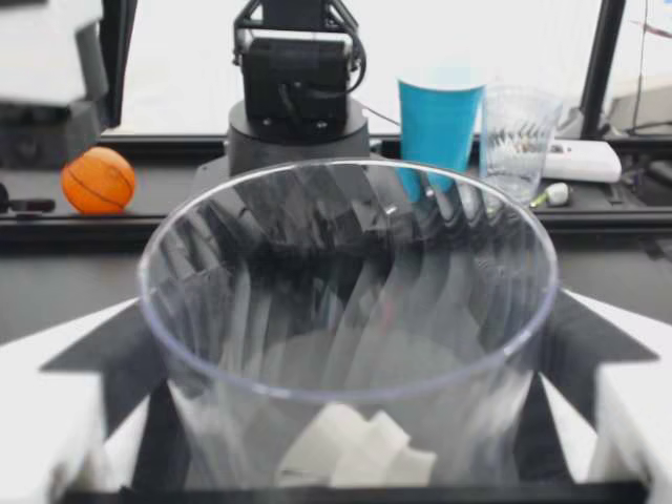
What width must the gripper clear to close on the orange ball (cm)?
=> Probably around 6.1cm.
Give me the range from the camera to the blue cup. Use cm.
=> 60.6cm, roughly.
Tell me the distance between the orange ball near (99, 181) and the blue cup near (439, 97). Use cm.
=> roughly 31.1cm
